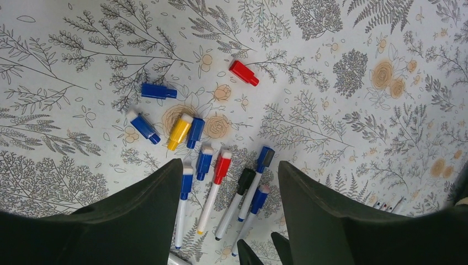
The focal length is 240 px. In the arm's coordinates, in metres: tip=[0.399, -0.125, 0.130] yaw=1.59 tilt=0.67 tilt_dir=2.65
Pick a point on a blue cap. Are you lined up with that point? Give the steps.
Blue cap: at (197, 126)
Spot straight below the gripper: (194, 123)
Offset right in the image ~ 0.002 m
Offset up in the image ~ -0.004 m
Image right, in the arm's axes = (cos(yaw), sin(yaw)) = (cos(1.59), sin(1.59)) = (-0.019, 1.000)
Image up, in the arm's axes = (-sin(yaw), cos(yaw)) = (-1.000, -0.019)
Move = offset right * image right + offset up * image up = 0.002 * (-0.019, 1.000) + (-0.004) * (-1.000, -0.019) = (0.004, 0.002) m
Goal = tip + move = (0.399, -0.125) + (0.004, 0.002) = (0.403, -0.123) m
Length of the move = sqrt(0.004**2 + 0.002**2) = 0.004 m
Lined up (within 0.02 m)? 0.004 < 0.02, so yes
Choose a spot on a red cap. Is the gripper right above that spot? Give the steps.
Red cap: at (223, 162)
Spot straight below the gripper: (194, 123)
Offset right in the image ~ 0.031 m
Offset up in the image ~ -0.049 m
Image right, in the arm's axes = (cos(yaw), sin(yaw)) = (cos(1.59), sin(1.59)) = (-0.019, 1.000)
Image up, in the arm's axes = (-sin(yaw), cos(yaw)) = (-1.000, -0.019)
Move = offset right * image right + offset up * image up = 0.031 * (-0.019, 1.000) + (-0.049) * (-1.000, -0.019) = (0.048, 0.032) m
Goal = tip + move = (0.399, -0.125) + (0.048, 0.032) = (0.447, -0.093) m
Length of the move = sqrt(0.048**2 + 0.032**2) = 0.058 m
Lined up (within 0.02 m)? 0.058 >= 0.02, so no
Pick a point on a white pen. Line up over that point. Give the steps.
White pen: at (265, 157)
Spot straight below the gripper: (194, 123)
Offset right in the image ~ 0.086 m
Offset up in the image ~ -0.051 m
Image right, in the arm's axes = (cos(yaw), sin(yaw)) = (cos(1.59), sin(1.59)) = (-0.019, 1.000)
Image up, in the arm's axes = (-sin(yaw), cos(yaw)) = (-1.000, -0.019)
Move = offset right * image right + offset up * image up = 0.086 * (-0.019, 1.000) + (-0.051) * (-1.000, -0.019) = (0.049, 0.087) m
Goal = tip + move = (0.399, -0.125) + (0.049, 0.087) = (0.448, -0.038) m
Length of the move = sqrt(0.049**2 + 0.087**2) = 0.100 m
Lined up before the move (within 0.02 m)? 0.100 >= 0.02, so no
